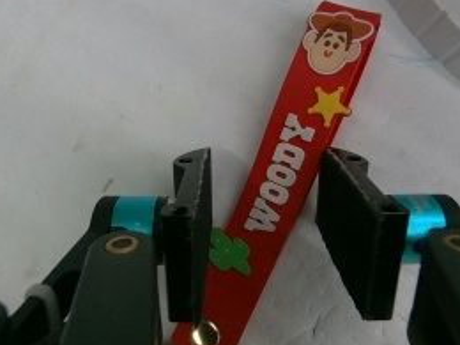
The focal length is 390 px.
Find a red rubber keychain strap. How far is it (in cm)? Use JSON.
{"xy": [310, 108], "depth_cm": 10.2}
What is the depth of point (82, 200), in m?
0.110
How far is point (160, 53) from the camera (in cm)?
11.6
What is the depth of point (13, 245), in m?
0.108
